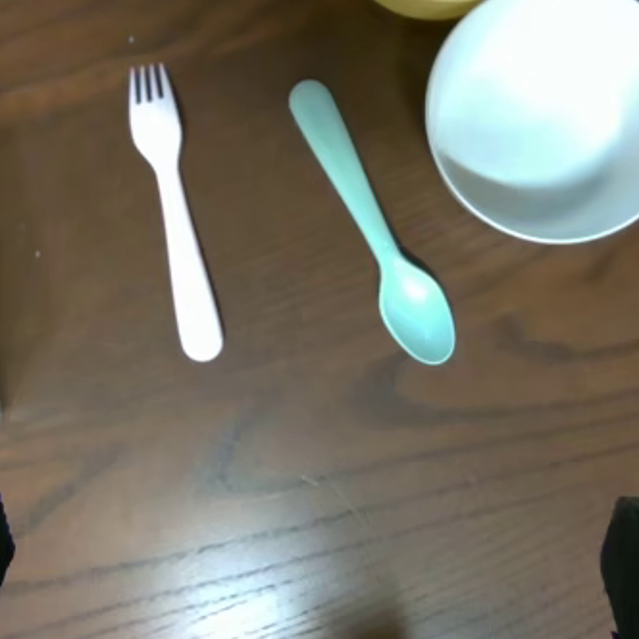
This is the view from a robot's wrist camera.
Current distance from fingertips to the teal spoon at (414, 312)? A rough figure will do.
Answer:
My estimate: 233 mm.
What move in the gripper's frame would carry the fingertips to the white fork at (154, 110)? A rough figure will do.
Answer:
The hand-frame displacement from the fingertips to the white fork at (154, 110) is 75 mm to the left, 32 mm up and 266 mm forward.
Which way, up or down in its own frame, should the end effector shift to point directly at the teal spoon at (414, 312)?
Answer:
In the tool frame, the vertical direction toward the teal spoon at (414, 312) is down.
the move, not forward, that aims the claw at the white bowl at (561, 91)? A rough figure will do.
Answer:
The move is 134 mm to the right and 42 mm up.
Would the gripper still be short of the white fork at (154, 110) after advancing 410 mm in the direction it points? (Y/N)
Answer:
N
